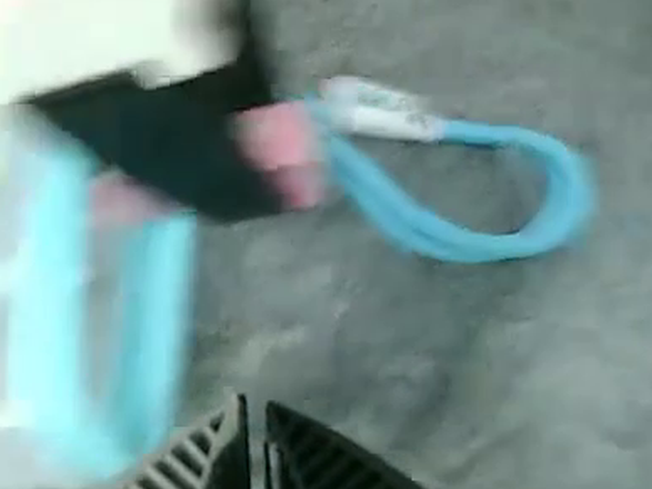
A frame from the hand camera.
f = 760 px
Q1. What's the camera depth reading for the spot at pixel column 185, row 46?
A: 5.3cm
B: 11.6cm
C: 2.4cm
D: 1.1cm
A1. B

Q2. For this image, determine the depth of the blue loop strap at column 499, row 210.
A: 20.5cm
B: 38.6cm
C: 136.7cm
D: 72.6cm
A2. A

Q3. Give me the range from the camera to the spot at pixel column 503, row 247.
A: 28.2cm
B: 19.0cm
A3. B

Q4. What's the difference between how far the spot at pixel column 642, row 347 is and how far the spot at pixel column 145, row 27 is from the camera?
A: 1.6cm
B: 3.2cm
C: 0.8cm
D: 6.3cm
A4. D

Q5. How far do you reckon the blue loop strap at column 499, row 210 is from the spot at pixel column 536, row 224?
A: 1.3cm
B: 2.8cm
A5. A

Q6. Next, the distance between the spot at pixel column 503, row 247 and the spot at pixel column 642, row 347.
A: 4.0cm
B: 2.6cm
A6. A

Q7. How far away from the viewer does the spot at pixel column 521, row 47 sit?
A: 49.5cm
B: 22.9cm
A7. B

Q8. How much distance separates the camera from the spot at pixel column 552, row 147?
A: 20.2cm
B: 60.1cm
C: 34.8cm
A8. A

